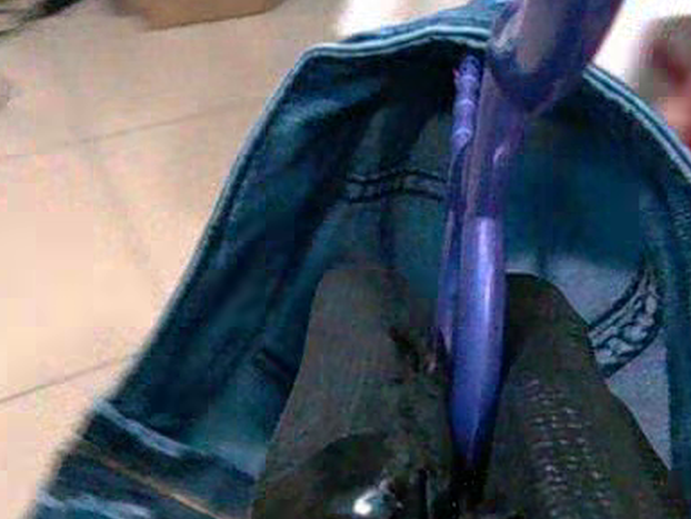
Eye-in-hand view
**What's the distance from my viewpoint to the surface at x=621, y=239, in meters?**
0.124 m

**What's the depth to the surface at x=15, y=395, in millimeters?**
952 mm

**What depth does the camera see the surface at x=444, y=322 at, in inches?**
3.1 in

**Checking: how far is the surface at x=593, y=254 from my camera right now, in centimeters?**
13.0 cm

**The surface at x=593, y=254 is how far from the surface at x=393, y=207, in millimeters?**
44 mm

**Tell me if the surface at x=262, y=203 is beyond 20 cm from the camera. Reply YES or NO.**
NO

